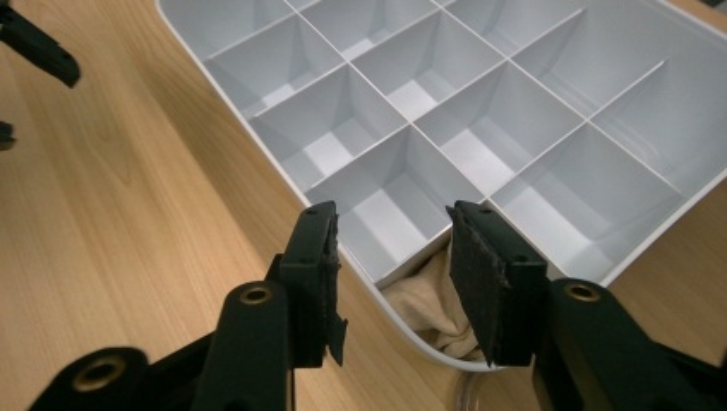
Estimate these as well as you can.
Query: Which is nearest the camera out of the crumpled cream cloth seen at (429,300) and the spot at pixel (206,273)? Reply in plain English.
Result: Pretty sure it's the crumpled cream cloth seen at (429,300).
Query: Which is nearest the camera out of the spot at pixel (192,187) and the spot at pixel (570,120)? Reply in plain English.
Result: Pretty sure it's the spot at pixel (570,120).
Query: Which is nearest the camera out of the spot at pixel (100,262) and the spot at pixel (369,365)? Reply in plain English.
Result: Pretty sure it's the spot at pixel (369,365).
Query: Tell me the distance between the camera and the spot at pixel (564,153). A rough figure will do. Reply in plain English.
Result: About 24 cm.
